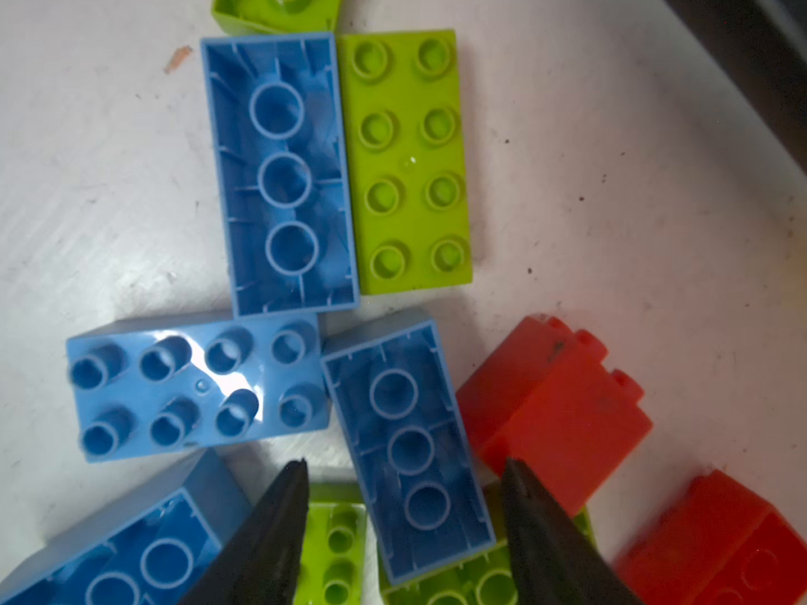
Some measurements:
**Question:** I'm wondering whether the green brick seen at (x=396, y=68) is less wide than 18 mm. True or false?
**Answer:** false

